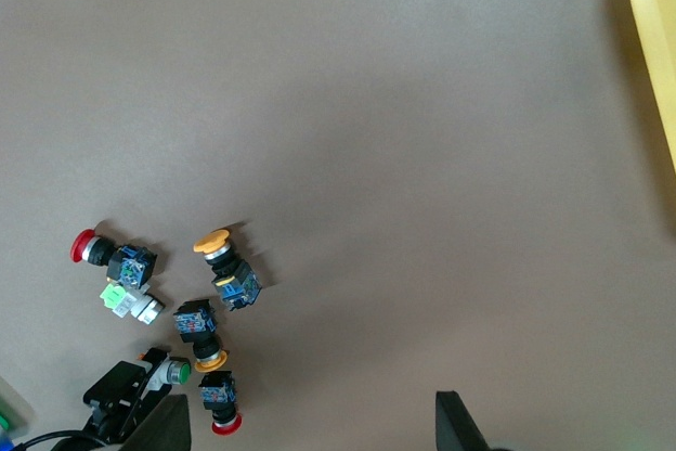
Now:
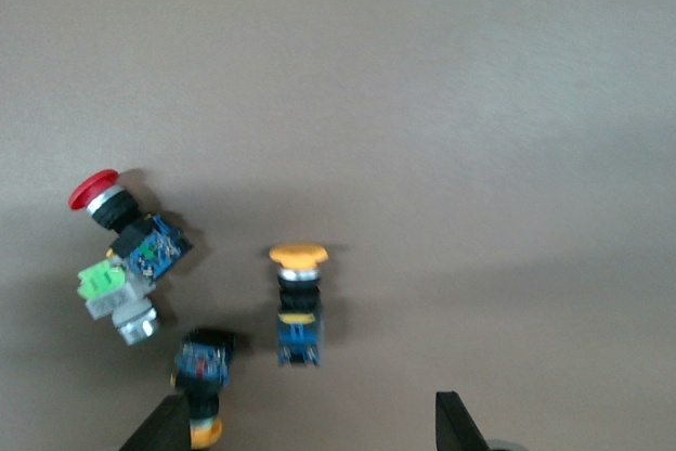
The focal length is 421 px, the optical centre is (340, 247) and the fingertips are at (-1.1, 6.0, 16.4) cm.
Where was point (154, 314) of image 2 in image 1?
[154, 304]
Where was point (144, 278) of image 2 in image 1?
[134, 286]
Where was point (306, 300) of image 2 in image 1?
[226, 268]
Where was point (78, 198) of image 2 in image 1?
[74, 254]
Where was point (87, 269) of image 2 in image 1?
[102, 292]
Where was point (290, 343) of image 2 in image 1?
[229, 296]
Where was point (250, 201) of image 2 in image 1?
[174, 215]
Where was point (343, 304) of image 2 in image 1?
[260, 257]
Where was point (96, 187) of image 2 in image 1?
[82, 243]
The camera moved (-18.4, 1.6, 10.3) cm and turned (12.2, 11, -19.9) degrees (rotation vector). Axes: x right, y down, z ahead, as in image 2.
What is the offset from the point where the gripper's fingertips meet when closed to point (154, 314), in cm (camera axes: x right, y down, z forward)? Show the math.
In image 1: (154, 304)
Lens distortion: small
With the camera's turn undone = (154, 304) rotated by (-12.2, -11, 19.9) degrees = (11, 316)
Shift in x = 11 − 154 = -143 px
Pixels from centre = 11 − 340 = -329 px
Depth = (focal length × move right − pixels from centre × move ahead) / shift = (421 × (-18.4) − (-329) × 10.3) / (-143) = (-7746.4 − (-3388.7)) / (-143) = -4357.7 / (-143) = 30.5 cm
Right of the camera = (x − centre x) × depth / focal length = (154 − 340) × 30.5 / 421 = -13.5 cm
Down from the camera = (y − centre y) × depth / focal length = (314 − 247) × 30.5 / 421 = 4.9 cm
From the fingertips = (right, down, depth) − fingertips = (-13.5, 4.9, 30.5) − (-1.1, 6.0, 16.4) = (-12.4, -1.1, 14.1) cm
Is that point where the fingertips would close? no
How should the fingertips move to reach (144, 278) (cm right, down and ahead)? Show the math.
In image 1: (134, 286)
Lens distortion: small
With the camera's turn undone = (134, 286) rotated by (-12.2, -11, 19.9) degrees = (-2, 288)
Shift in x = -2 − 144 = -146 px
Pixels from centre = -2 − 340 = -342 px
Depth = (focal length × move right − pixels from centre × move ahead) / shift = (421 × (-18.4) − (-342) × 10.3) / (-146) = (-7746.4 − (-3522.6)) / (-146) = -4223.8 / (-146) = 28.9 cm
Right of the camera = (x − centre x) × depth / focal length = (144 − 340) × 28.9 / 421 = -13.5 cm
Down from the camera = (y − centre y) × depth / focal length = (278 − 247) × 28.9 / 421 = 2.1 cm
From the fingertips = (right, down, depth) − fingertips = (-13.5, 2.1, 28.9) − (-1.1, 6.0, 16.4) = (-12.4, -3.9, 12.5) cm
Is that point where the fingertips would close? no
